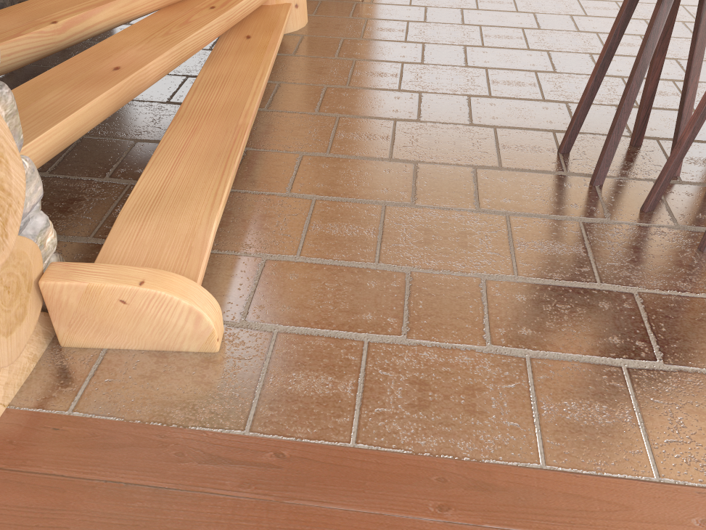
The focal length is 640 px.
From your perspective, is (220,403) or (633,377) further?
(633,377)

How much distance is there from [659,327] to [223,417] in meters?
1.47

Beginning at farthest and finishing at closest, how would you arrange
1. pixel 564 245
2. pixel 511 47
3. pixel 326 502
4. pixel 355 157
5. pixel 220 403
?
pixel 511 47 > pixel 355 157 > pixel 564 245 > pixel 220 403 > pixel 326 502

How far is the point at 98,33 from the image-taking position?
10.1 feet

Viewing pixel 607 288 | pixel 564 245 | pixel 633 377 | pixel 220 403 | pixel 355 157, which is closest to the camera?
pixel 220 403

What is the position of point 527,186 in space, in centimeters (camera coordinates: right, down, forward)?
(78, -35, 289)

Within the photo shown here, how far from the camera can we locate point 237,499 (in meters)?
1.64

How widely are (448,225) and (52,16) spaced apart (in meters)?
1.97

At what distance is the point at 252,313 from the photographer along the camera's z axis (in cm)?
219

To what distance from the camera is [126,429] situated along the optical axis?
1798mm

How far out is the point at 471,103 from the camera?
358 cm

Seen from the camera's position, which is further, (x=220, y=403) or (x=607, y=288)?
(x=607, y=288)

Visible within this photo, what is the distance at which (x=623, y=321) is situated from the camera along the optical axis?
221cm

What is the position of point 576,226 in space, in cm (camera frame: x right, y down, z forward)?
(92, -16, 266)

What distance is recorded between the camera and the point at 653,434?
1843 millimetres

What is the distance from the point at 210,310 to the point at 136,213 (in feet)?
1.85

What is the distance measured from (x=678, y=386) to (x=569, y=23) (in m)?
3.53

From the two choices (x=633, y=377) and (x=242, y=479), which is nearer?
(x=242, y=479)

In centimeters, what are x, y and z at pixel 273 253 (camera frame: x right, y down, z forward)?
(-30, -4, 245)

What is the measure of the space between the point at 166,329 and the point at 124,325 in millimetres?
129

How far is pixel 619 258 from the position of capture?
2492 mm

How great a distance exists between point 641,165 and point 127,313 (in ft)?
7.98

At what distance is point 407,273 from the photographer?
2.38 meters
